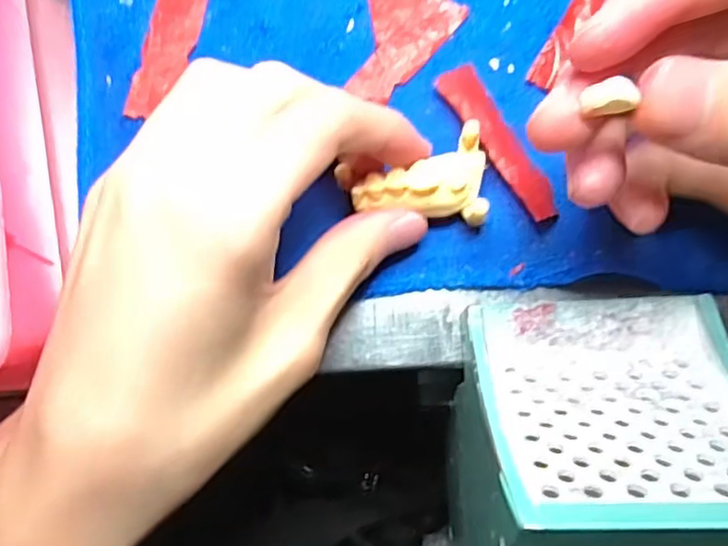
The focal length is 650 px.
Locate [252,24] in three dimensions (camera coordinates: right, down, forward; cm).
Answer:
(-4.2, -9.1, 24.0)

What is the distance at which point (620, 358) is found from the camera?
207 millimetres

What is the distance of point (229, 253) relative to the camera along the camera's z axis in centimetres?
14.9

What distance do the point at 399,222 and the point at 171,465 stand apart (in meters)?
0.102

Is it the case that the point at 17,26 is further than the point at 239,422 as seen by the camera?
Yes

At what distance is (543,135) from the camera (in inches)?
6.09

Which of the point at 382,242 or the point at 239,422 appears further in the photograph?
the point at 382,242

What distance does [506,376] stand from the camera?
204 millimetres

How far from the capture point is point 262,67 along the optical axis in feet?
0.634

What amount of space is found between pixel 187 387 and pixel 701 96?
13.1 centimetres

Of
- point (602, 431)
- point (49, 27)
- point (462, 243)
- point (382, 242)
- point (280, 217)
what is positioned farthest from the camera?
point (49, 27)

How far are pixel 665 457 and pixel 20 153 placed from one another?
0.746ft

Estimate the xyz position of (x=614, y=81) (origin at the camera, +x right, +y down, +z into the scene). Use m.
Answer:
(0.052, -0.040, 0.146)

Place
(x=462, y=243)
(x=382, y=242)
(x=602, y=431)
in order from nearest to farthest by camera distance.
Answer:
(x=602, y=431) → (x=382, y=242) → (x=462, y=243)

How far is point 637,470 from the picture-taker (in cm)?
16.9

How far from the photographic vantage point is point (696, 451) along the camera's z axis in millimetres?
174

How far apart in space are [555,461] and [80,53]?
213 mm

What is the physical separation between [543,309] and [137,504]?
136mm

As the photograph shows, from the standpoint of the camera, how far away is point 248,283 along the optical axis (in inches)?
6.21

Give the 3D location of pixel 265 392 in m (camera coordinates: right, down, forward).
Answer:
(-0.027, 0.033, 0.172)

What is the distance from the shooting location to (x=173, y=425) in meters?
0.154

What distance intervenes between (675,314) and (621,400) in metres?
0.038
